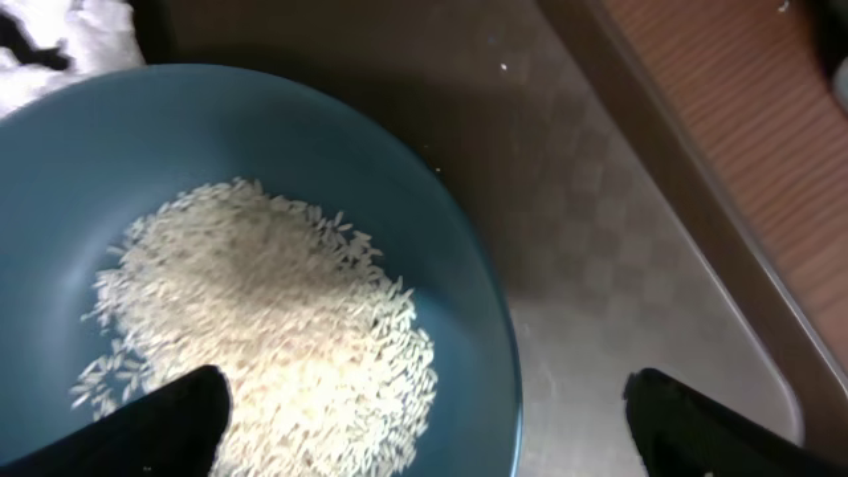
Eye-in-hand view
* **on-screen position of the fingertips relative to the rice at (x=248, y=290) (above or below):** below
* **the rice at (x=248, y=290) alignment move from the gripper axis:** 7.0 centimetres left, then 2.1 centimetres down
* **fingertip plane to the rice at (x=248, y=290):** 7.3 centimetres
